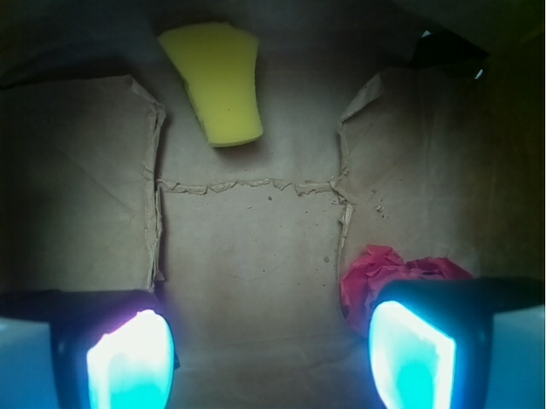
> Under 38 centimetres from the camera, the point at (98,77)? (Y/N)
Y
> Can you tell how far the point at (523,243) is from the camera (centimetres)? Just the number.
12.0
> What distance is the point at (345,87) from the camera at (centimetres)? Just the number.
15.6
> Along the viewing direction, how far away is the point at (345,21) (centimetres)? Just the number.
14.0
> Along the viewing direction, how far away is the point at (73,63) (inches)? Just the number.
6.0
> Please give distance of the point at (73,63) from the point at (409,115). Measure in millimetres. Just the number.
192
